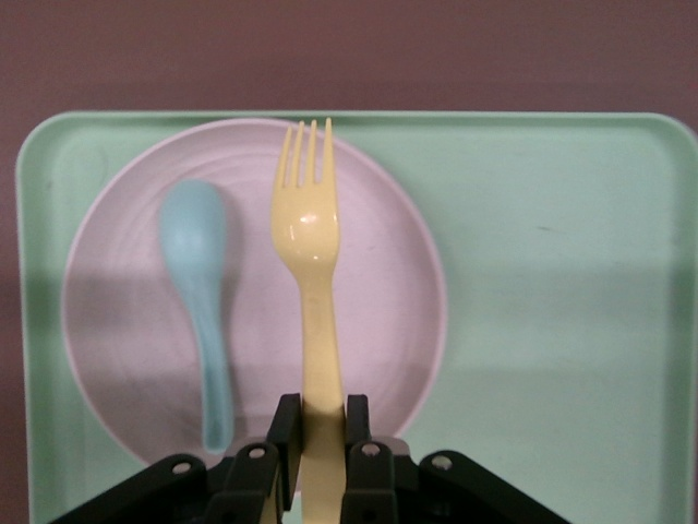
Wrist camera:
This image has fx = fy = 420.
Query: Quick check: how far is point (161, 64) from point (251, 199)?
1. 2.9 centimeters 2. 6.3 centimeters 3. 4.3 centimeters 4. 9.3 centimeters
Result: 4
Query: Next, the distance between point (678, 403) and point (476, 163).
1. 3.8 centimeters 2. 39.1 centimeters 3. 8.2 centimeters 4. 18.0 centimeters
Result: 4
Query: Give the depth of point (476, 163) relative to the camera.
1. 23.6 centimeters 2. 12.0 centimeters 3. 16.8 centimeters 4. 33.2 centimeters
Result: 1
